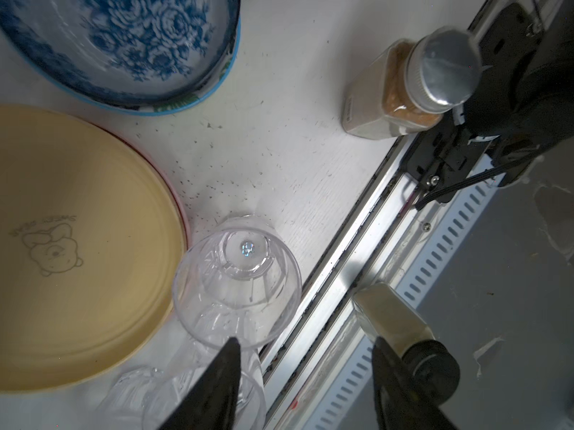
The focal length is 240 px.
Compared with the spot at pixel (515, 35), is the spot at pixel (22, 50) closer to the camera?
yes

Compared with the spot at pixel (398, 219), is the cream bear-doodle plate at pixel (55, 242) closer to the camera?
yes

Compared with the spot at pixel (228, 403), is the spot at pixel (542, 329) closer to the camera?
no

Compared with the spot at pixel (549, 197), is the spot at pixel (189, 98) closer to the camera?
yes

